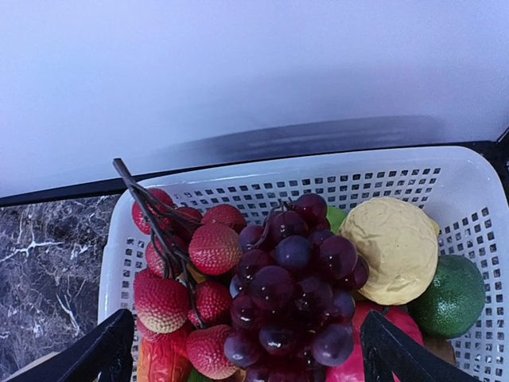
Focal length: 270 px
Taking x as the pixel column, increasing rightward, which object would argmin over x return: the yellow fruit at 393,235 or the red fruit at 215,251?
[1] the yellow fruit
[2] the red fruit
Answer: [2] the red fruit
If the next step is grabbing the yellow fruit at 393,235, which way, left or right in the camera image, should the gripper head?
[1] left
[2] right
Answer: [2] right
